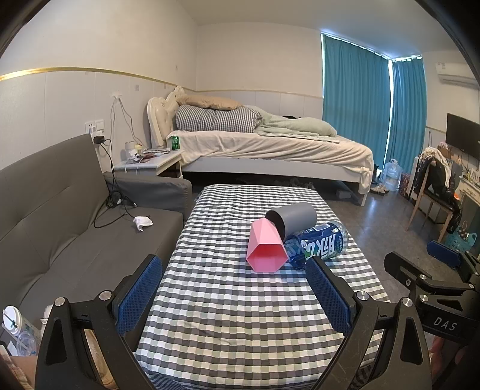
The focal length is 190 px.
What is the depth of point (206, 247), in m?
0.350
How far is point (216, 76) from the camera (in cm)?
243.1
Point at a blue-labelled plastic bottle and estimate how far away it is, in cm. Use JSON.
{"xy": [327, 240], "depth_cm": 27.9}
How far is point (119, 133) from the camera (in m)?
1.097
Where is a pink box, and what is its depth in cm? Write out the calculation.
Location: (267, 255)
Edges: (246, 253), (281, 239)
Apparent size = sqrt((281 - 246)^2 + (253 - 239)^2) = 38 px
True size: about 6.0 cm
Distance from the camera = focal length * true size / apparent size = 190 * 6.0 / 38 = 30.0 cm
